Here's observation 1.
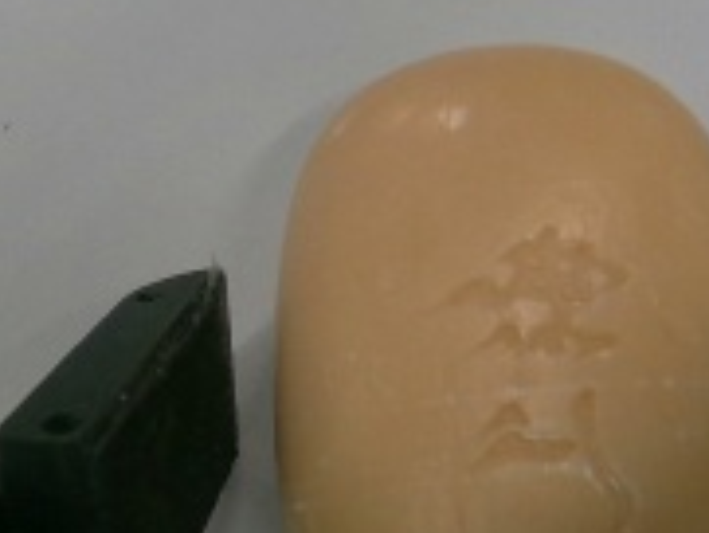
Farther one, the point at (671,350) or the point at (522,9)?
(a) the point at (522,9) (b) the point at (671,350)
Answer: a
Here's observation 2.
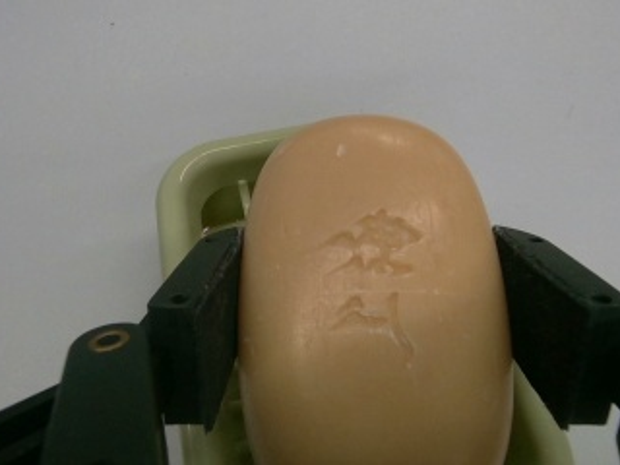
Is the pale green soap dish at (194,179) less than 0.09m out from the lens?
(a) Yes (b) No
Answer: b
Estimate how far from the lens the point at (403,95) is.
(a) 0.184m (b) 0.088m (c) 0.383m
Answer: a
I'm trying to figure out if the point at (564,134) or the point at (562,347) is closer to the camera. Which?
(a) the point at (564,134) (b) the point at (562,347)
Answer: b
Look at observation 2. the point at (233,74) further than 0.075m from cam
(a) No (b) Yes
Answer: b
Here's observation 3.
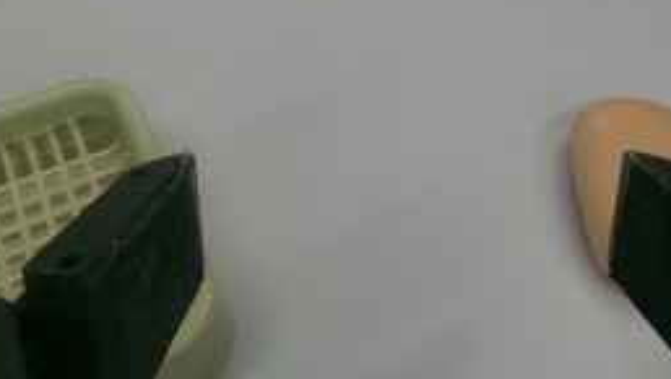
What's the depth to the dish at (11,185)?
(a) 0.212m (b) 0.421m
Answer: a
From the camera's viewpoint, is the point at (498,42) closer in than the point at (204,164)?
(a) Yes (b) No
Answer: b
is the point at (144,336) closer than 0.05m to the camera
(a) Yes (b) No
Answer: b
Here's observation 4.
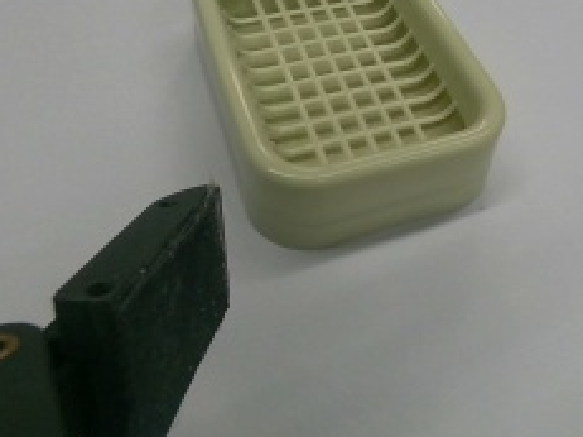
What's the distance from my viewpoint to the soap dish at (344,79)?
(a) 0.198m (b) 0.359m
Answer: a
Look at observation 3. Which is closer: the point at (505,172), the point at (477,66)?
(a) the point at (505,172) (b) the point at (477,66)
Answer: a
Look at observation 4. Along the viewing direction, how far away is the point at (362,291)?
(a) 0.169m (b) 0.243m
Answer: a
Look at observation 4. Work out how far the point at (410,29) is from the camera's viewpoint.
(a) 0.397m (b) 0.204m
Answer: b
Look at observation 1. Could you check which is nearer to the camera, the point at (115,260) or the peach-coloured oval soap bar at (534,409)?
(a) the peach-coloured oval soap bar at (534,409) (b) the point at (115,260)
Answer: a
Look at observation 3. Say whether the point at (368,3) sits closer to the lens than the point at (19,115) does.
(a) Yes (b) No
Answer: b
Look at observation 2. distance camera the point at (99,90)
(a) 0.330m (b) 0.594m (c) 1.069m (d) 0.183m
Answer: d
